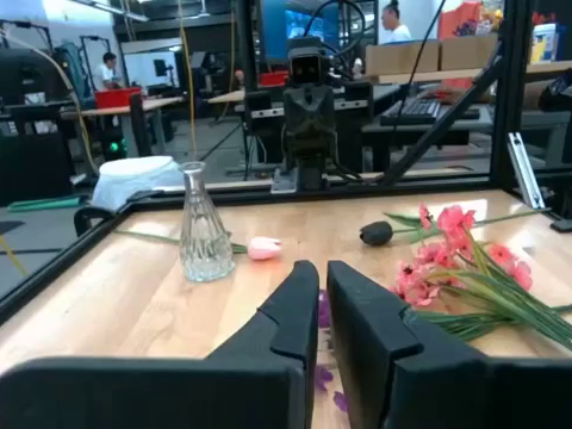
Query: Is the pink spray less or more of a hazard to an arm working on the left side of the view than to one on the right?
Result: Less.
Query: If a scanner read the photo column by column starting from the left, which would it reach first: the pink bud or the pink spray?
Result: The pink bud.
